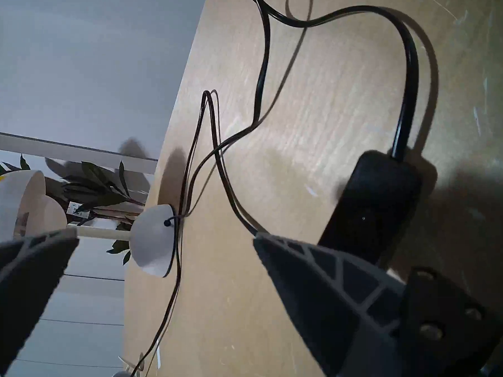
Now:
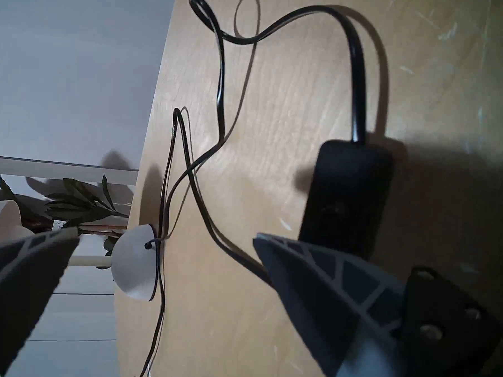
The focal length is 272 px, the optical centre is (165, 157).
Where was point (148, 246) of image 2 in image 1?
[167, 224]
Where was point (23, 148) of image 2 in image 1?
[44, 130]
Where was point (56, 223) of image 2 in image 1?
[71, 205]
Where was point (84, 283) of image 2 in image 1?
[93, 266]
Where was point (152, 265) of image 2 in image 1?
[169, 241]
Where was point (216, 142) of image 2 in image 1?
[249, 124]
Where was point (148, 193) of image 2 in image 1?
[168, 176]
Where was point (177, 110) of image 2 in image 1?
[207, 92]
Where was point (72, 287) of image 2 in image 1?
[82, 269]
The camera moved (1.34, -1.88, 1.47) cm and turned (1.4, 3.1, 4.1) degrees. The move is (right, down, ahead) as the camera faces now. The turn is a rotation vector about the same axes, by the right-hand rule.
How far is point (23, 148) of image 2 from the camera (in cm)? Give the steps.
Match in image 1: (44, 130)
Lens distortion: small
Without the rotation = (44, 130) rotated by (-1.4, -3.1, -4.1) degrees = (25, 146)
Shift in x = 25 − 23 = 2 px, too small to triangulate
Depth ≈ 165.3 cm
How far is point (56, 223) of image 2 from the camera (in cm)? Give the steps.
Match in image 1: (71, 205)
Lens distortion: small
Without the rotation = (71, 205) rotated by (-1.4, -3.1, -4.1) degrees = (58, 220)
Shift in y = 220 − 223 = -3 px, too small to triangulate
Depth ≈ 150.0 cm
